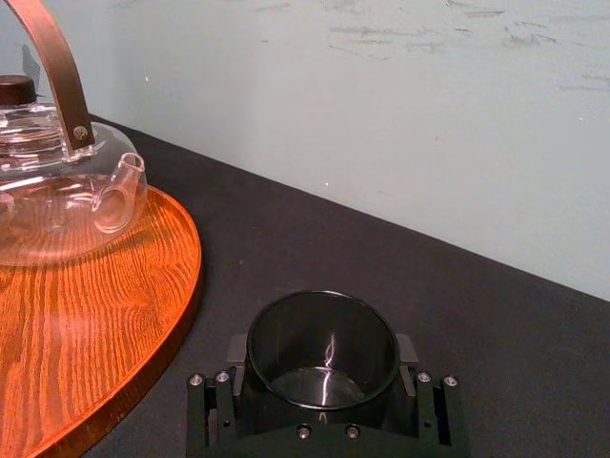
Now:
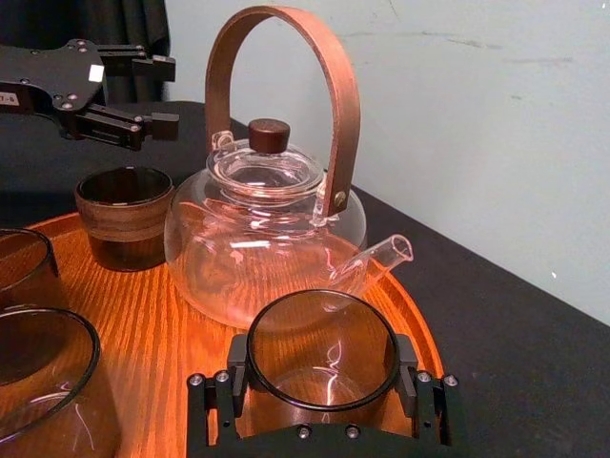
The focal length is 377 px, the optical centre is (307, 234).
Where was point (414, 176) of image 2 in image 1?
[216, 125]
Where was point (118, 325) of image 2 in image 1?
out of view
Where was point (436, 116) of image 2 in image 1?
[217, 67]
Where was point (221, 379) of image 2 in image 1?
on the gripper
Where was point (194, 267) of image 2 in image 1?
out of view
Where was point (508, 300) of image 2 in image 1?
[286, 207]
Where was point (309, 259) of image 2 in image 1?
[67, 188]
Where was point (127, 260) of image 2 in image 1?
out of view
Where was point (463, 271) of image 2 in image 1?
[255, 193]
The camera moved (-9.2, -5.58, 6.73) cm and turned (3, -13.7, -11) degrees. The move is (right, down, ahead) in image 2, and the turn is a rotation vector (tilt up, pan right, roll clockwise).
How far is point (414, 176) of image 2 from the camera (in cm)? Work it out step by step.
Match in image 1: (216, 125)
Lens distortion: small
Without the rotation = (216, 125) rotated by (-3, 13.7, 11) degrees = (328, 142)
Shift in x = 328 - 414 = -86 px
Pixels from centre = 328 - 307 = 21 px
Depth = (focal length · move right - pixels from centre · move ahead) / shift = (377 · (-9.2) - 21 · 6.73) / (-86) = (-3468.4 - 141.33) / (-86) = -3609.73 / (-86) = 42.0 cm
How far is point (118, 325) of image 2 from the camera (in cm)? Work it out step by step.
Match in image 1: out of view, so can't triangulate
Depth ≈ 24.0 cm
